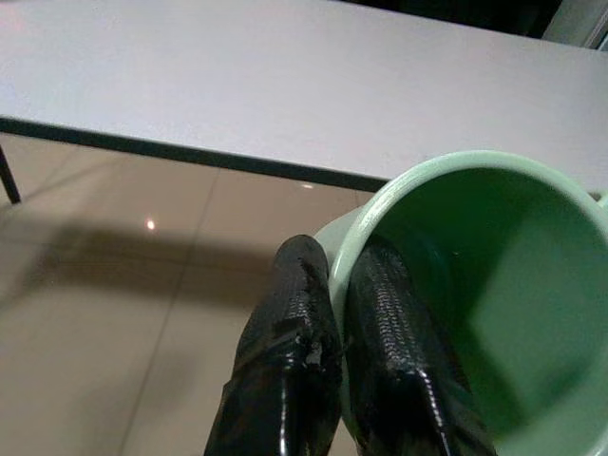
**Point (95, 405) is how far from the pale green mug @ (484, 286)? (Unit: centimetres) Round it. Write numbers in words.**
Eighty-eight centimetres.

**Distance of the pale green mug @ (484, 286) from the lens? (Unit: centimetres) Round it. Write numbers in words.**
Thirteen centimetres.

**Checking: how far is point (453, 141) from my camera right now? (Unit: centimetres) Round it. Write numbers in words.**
Thirty-eight centimetres.

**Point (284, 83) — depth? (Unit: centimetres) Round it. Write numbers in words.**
Forty-two centimetres.

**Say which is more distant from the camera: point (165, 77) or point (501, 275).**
Point (165, 77).

